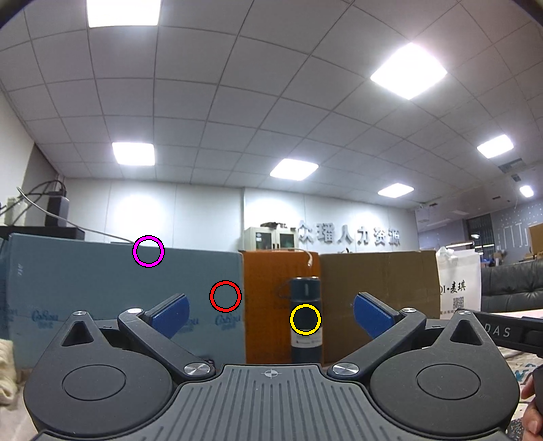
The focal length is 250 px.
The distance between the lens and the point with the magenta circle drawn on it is 406 mm.
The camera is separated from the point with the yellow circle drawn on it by 483 mm.
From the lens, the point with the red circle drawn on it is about 471 mm away.
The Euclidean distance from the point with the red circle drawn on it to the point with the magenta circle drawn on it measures 168 mm.
